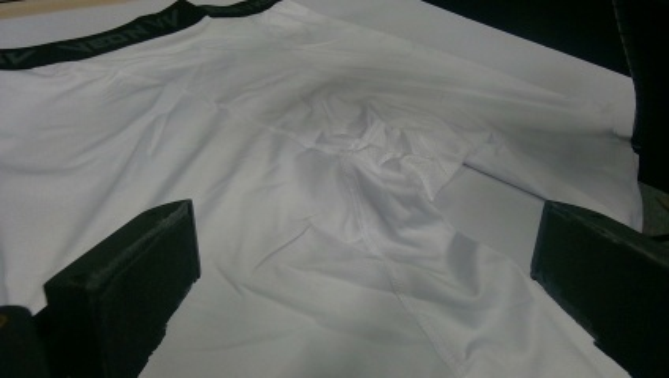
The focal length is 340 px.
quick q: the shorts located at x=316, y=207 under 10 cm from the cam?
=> no
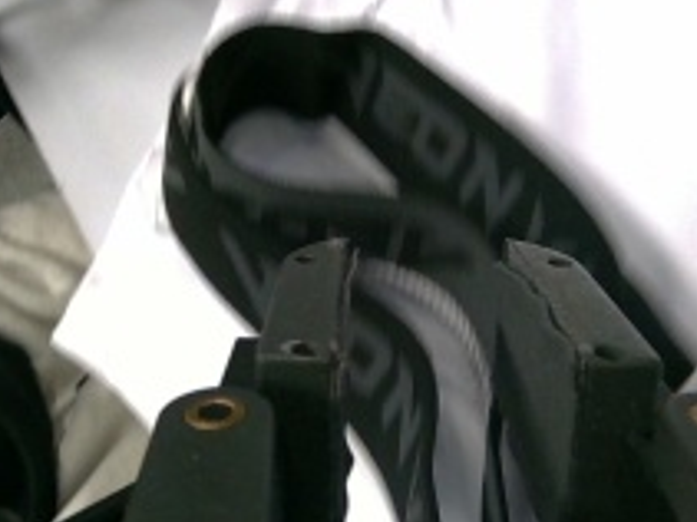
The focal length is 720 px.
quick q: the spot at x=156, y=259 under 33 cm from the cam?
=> yes
